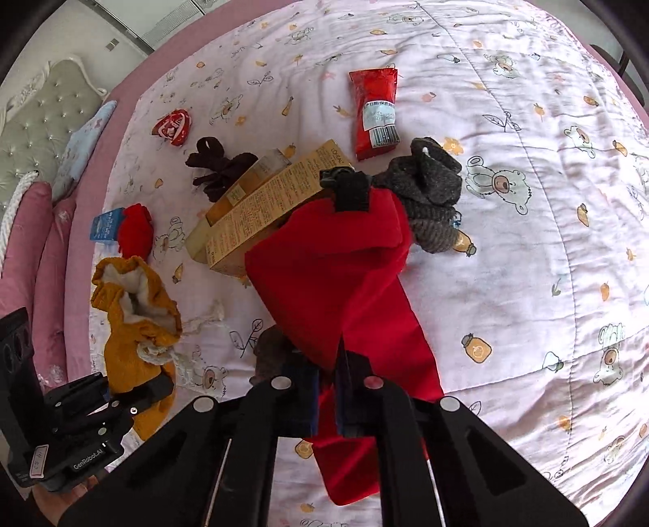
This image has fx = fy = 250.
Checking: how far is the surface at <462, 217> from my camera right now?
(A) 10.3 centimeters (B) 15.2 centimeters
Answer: B
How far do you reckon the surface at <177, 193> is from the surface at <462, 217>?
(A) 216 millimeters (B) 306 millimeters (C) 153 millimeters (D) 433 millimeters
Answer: B
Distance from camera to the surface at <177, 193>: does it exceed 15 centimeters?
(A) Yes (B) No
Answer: A
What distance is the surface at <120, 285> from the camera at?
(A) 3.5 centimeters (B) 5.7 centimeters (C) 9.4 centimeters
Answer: C
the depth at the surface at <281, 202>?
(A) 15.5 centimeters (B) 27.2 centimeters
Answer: A
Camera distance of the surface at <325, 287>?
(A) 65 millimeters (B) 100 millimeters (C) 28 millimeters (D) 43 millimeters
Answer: B
